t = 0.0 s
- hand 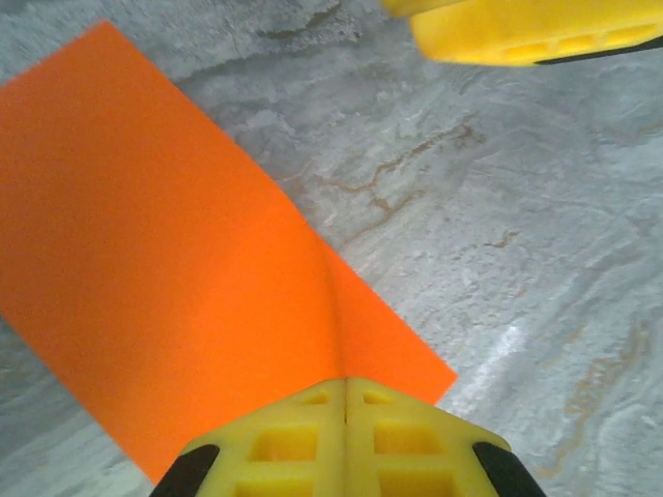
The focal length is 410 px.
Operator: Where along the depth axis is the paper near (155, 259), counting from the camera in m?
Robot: 0.148
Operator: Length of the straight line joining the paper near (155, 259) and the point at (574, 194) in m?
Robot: 0.174
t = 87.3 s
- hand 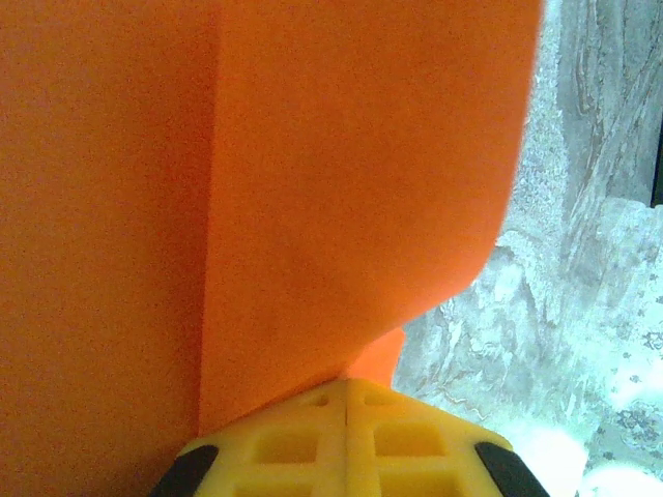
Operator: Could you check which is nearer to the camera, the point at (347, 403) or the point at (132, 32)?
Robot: point at (132, 32)
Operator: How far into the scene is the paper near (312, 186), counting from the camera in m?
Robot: 0.068
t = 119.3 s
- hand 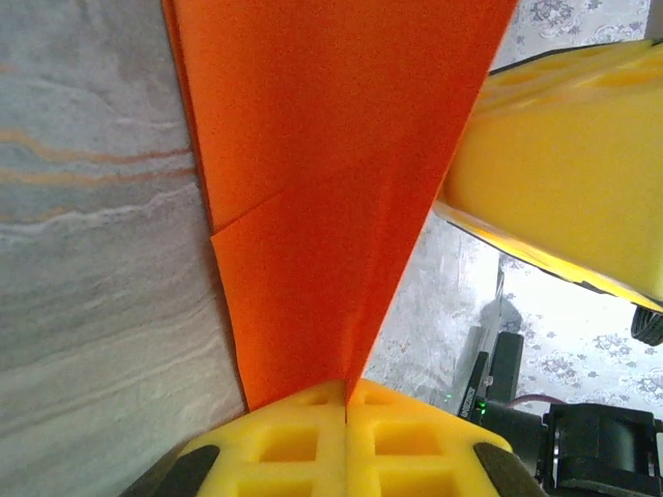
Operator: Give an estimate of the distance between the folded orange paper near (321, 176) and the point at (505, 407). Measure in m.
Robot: 0.390
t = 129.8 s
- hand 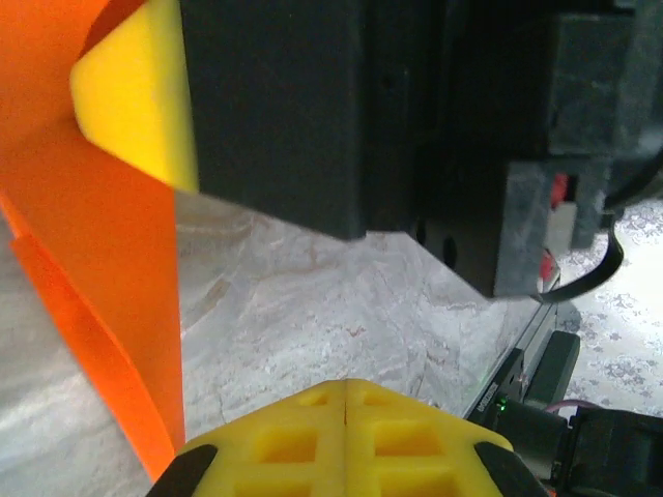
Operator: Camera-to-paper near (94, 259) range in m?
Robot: 0.098
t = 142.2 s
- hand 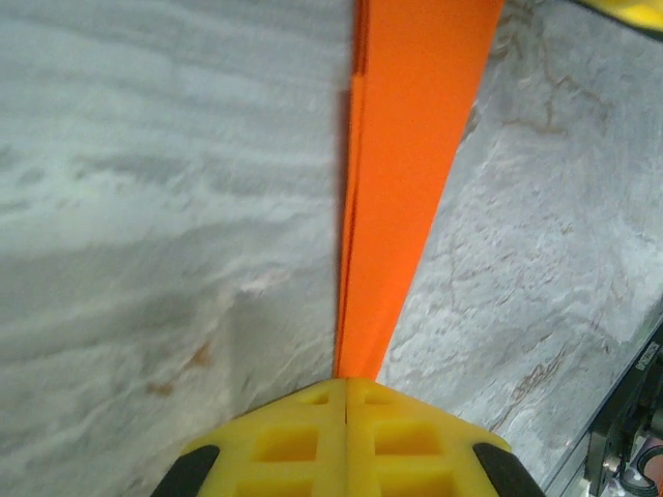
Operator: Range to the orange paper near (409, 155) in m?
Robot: 0.091
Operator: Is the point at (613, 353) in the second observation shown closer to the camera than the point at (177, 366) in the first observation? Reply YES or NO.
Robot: NO
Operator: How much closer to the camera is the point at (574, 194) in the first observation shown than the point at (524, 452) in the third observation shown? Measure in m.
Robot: 0.166
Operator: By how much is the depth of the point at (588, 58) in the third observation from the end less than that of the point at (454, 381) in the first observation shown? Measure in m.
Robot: 0.067
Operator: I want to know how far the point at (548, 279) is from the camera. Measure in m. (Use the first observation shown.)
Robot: 0.166
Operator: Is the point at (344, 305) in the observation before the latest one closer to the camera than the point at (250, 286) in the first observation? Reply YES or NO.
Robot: NO
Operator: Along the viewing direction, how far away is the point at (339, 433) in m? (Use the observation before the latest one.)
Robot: 0.066
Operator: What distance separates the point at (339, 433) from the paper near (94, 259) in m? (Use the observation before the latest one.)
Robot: 0.073
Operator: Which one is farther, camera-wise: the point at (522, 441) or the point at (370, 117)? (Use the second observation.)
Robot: point at (522, 441)
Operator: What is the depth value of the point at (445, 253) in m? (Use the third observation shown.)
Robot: 0.236
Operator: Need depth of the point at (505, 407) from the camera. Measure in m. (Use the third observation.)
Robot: 0.384
